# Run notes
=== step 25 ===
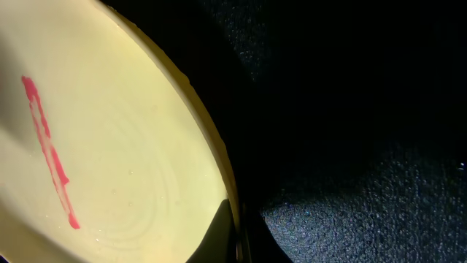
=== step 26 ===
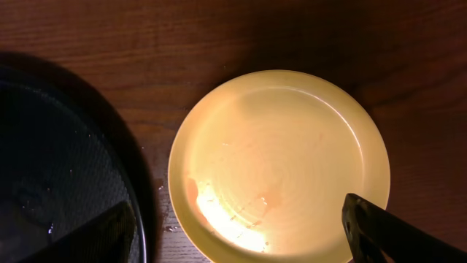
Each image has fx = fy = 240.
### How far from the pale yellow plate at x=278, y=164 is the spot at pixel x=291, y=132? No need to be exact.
Around 3 cm

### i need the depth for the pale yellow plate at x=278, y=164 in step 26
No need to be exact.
Around 23 cm

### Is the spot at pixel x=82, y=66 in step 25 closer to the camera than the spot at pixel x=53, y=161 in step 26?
Yes

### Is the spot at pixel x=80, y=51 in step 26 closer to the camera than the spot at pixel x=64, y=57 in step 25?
No

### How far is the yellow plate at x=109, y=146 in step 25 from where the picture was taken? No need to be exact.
Around 13 cm

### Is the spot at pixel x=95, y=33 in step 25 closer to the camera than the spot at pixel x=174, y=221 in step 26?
Yes

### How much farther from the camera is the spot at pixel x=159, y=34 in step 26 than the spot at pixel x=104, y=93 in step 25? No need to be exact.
12 cm

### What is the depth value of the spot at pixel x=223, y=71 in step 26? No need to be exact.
Around 23 cm

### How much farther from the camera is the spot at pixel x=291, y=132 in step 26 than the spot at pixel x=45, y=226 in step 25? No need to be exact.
5 cm

